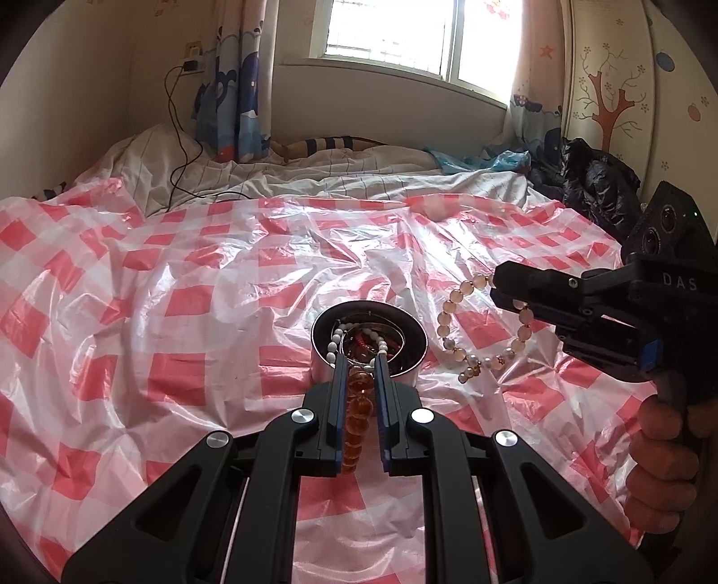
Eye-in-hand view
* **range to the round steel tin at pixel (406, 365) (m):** 0.217
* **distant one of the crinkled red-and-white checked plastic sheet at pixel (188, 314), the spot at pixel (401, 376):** crinkled red-and-white checked plastic sheet at pixel (188, 314)
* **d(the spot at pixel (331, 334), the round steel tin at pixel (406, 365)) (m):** 0.074
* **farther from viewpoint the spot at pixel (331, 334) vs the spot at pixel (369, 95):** spot at pixel (369, 95)
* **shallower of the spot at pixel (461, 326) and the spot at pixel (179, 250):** spot at pixel (461, 326)
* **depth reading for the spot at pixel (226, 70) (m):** 0.554
